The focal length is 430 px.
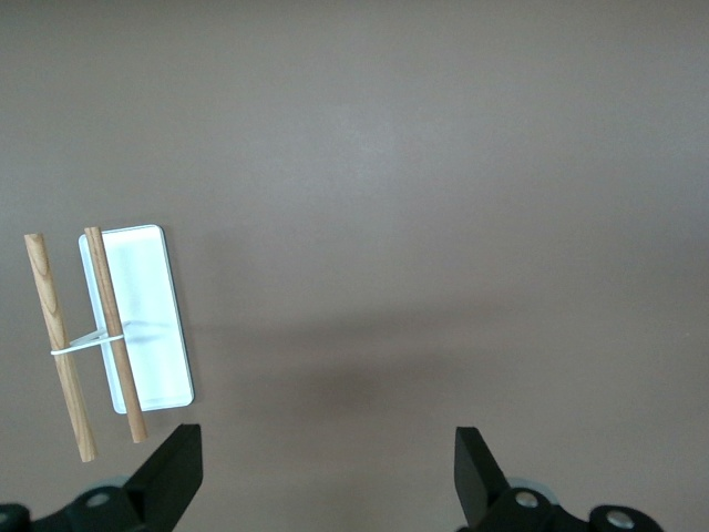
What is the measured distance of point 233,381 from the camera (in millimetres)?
565

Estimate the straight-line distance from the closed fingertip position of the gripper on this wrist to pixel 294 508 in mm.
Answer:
504

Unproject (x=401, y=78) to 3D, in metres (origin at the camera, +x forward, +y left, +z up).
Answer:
(0.517, -0.053, 0.233)

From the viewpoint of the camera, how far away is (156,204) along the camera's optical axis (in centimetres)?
53.9

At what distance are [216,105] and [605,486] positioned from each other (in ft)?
2.33

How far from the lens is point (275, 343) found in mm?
558

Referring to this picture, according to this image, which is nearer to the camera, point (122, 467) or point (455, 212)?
point (455, 212)

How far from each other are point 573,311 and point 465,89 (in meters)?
0.31

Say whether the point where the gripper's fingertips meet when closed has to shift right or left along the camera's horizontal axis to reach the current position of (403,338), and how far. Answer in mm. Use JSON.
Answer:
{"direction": "right", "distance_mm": 69}

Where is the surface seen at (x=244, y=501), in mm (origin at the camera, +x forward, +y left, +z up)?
(586, 156, -317)

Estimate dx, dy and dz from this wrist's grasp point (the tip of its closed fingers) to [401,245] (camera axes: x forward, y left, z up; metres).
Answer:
(0.377, -0.065, 0.094)

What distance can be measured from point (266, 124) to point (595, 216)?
0.42 metres

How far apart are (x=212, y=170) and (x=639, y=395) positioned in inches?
24.61

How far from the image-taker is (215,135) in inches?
20.79

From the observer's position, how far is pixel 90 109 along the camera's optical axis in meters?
0.53

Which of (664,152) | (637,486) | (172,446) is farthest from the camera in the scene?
(637,486)

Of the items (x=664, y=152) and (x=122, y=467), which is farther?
(x=122, y=467)

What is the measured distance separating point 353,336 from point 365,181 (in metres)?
0.20

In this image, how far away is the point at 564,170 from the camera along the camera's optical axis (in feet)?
1.73

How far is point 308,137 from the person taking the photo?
0.53 m

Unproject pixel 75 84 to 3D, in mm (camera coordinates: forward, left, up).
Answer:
(523, 347, 229)

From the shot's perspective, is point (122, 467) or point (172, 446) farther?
point (122, 467)

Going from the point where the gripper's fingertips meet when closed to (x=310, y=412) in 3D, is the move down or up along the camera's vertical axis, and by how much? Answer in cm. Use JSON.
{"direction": "down", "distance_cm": 12.6}

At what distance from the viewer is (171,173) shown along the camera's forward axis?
534mm

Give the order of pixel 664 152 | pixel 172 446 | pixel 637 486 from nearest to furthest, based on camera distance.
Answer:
pixel 172 446
pixel 664 152
pixel 637 486

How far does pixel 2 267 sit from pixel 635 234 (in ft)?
2.66

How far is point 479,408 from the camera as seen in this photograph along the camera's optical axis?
1.857ft
